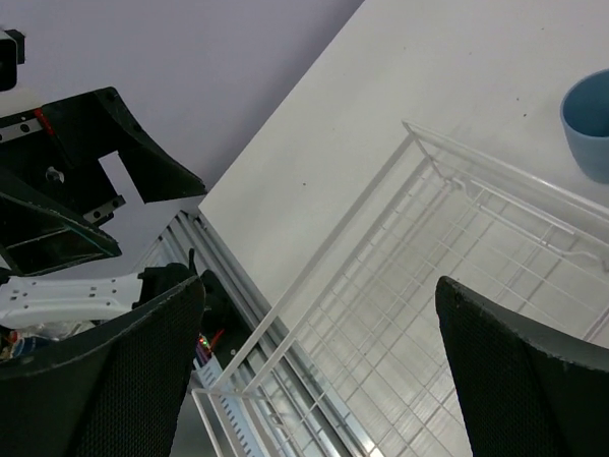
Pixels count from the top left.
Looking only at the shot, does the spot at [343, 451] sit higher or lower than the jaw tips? Lower
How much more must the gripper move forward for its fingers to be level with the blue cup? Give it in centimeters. Approximately 26.4 centimeters
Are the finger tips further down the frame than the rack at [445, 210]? Yes
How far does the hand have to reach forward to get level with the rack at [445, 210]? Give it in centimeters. Approximately 27.5 centimeters
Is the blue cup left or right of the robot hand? Right
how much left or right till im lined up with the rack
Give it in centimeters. 16.3 centimeters to the right
